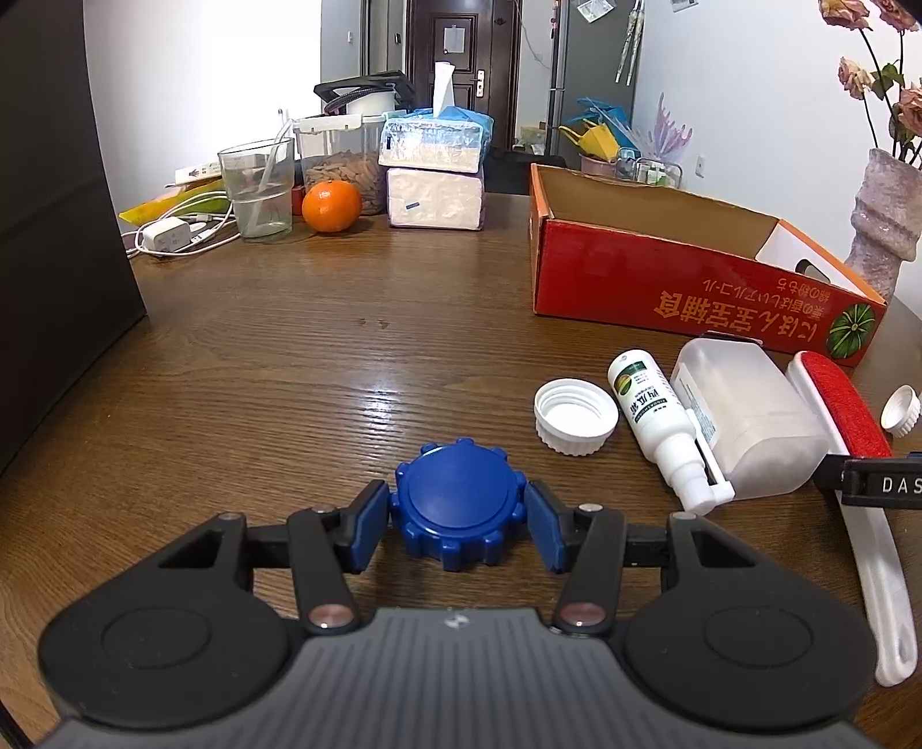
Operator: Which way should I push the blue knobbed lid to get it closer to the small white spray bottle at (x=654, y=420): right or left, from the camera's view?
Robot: Right
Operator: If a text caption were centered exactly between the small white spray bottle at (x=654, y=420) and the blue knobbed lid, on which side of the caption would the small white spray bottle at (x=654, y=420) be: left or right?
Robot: Right
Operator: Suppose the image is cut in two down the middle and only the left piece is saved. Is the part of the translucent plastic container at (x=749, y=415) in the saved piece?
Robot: No
